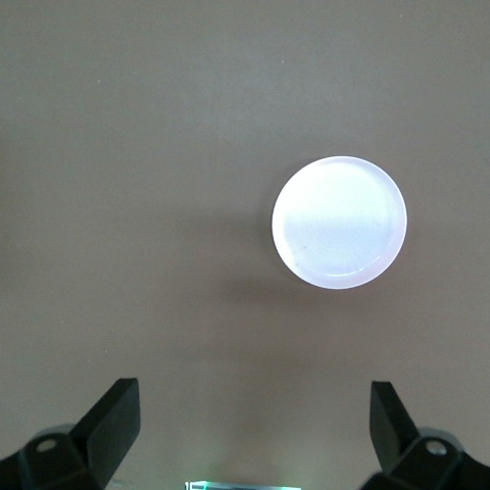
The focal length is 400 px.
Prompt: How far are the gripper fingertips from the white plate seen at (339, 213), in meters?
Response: About 0.410 m.

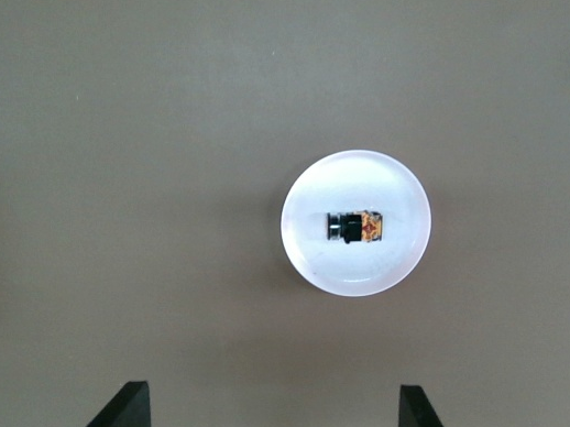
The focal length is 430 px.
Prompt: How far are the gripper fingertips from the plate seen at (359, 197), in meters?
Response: About 0.390 m.

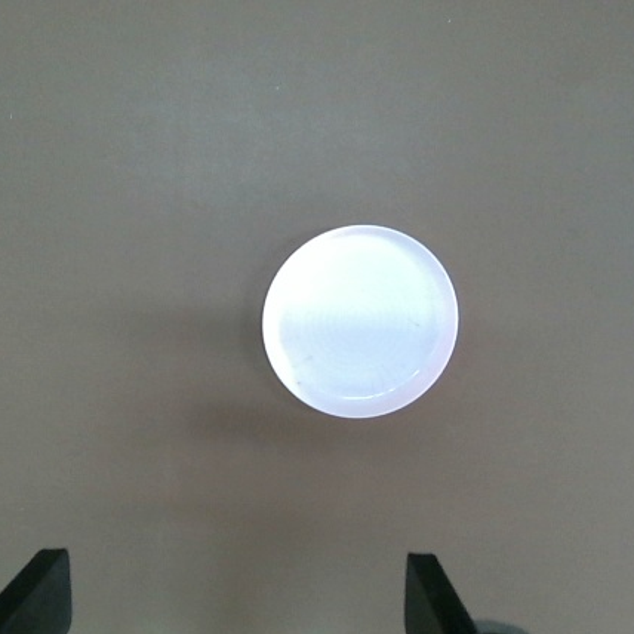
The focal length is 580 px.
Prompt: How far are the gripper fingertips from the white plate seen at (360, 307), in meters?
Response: About 0.410 m.

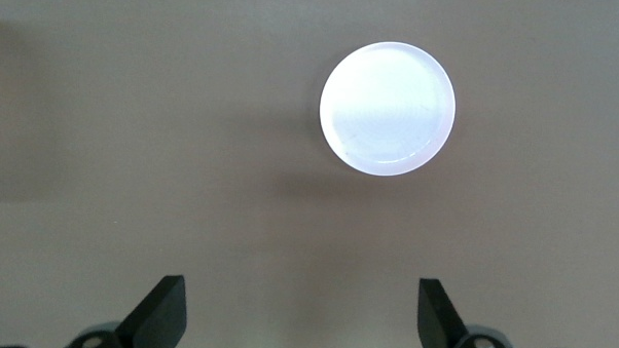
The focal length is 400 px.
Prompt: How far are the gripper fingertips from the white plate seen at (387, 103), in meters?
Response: About 0.415 m.

